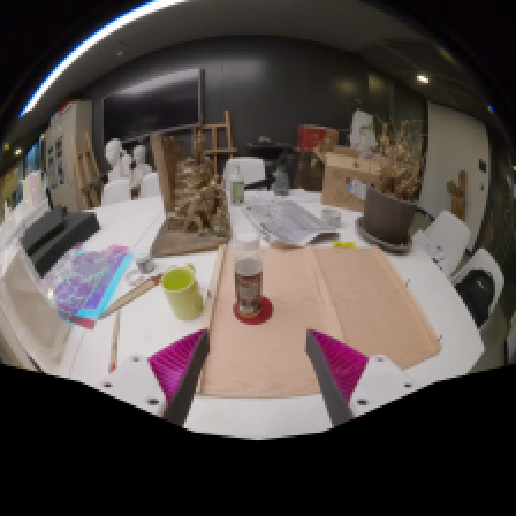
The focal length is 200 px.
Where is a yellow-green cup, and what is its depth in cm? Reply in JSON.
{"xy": [183, 302], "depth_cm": 38.3}
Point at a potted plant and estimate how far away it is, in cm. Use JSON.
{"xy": [390, 208], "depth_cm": 57.9}
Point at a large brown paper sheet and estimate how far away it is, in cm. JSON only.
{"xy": [376, 314], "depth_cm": 42.2}
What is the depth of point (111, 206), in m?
1.10
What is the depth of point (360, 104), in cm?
188.4
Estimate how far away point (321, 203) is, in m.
1.01
